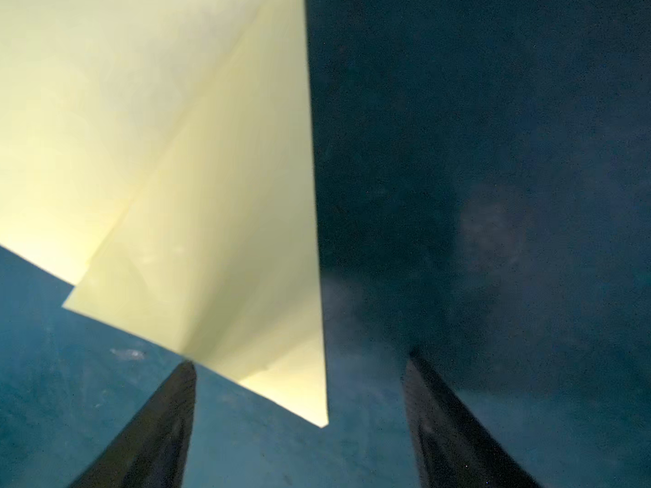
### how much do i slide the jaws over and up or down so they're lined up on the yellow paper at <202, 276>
2.7 cm to the left, then 2.4 cm up

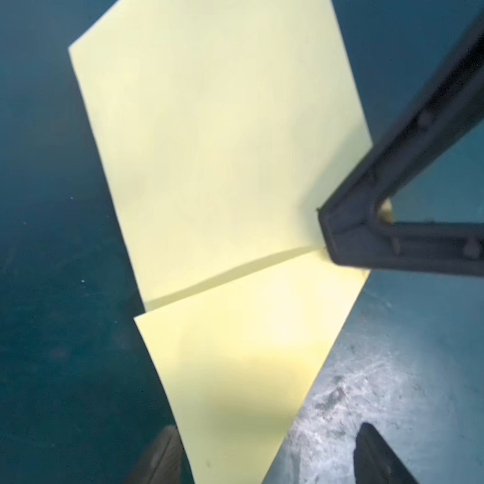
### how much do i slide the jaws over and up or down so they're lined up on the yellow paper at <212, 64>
2.3 cm to the left, then 9.4 cm up

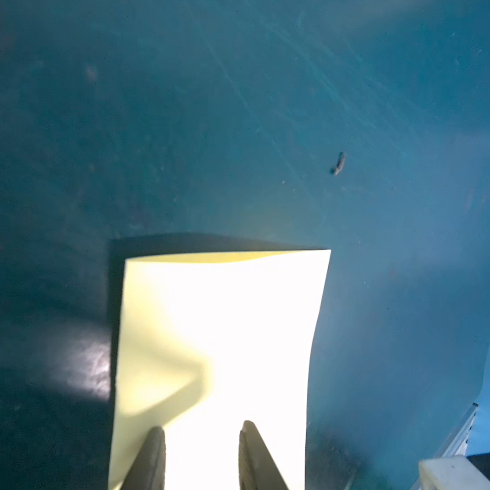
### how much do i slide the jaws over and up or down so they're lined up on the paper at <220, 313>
0.7 cm to the right, then 2.5 cm up

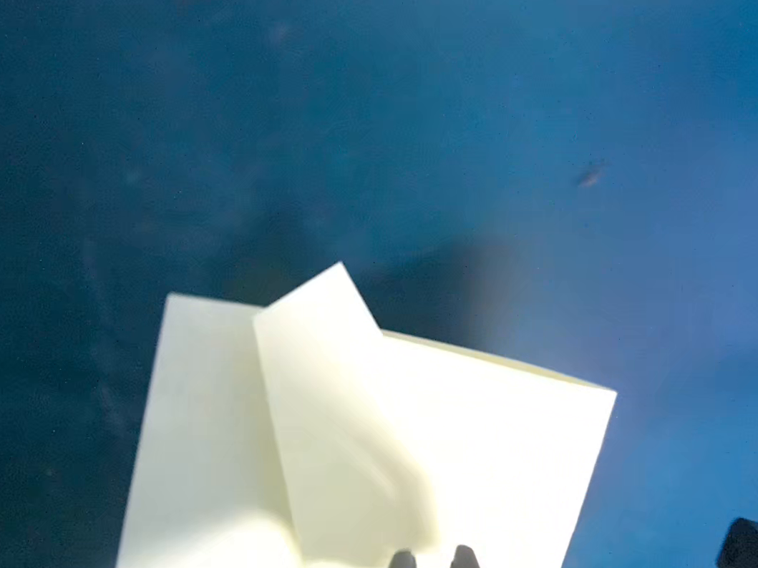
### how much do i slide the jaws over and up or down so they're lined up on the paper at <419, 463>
0.2 cm to the left, then 1.2 cm up

